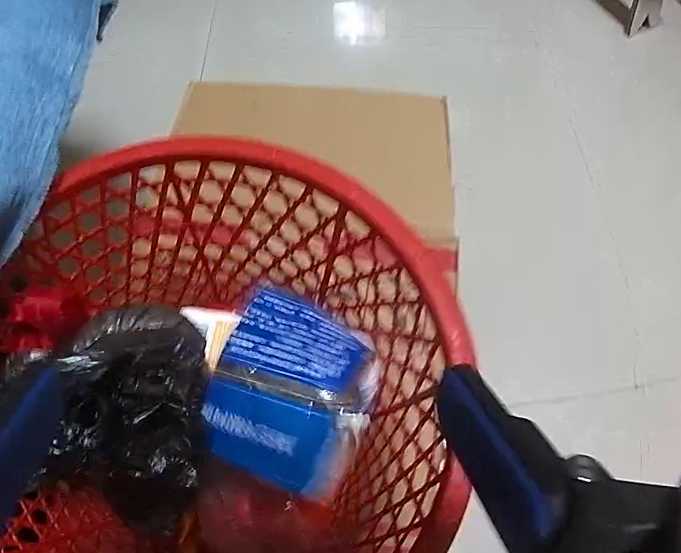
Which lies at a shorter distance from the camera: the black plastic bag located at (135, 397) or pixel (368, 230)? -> The black plastic bag located at (135, 397)
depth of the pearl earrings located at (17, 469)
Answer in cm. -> I don't see any pearl earrings in this image.
